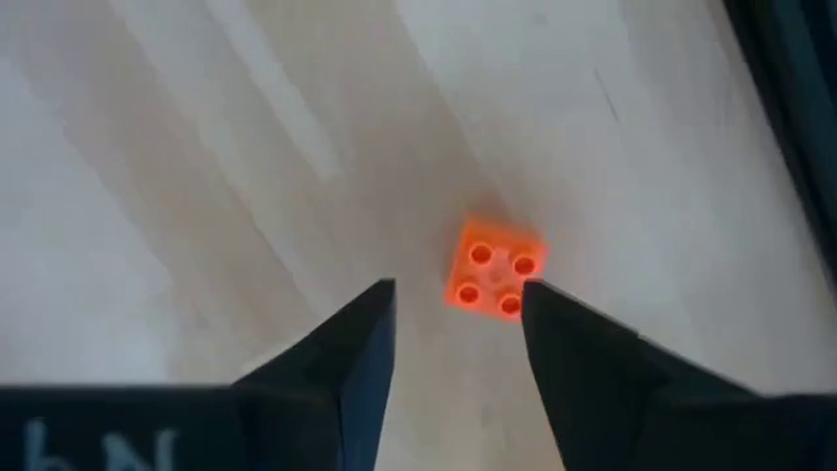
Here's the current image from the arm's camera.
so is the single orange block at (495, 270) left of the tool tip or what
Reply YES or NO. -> NO.
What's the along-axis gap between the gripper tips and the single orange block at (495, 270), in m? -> 0.053 m along the approach axis.
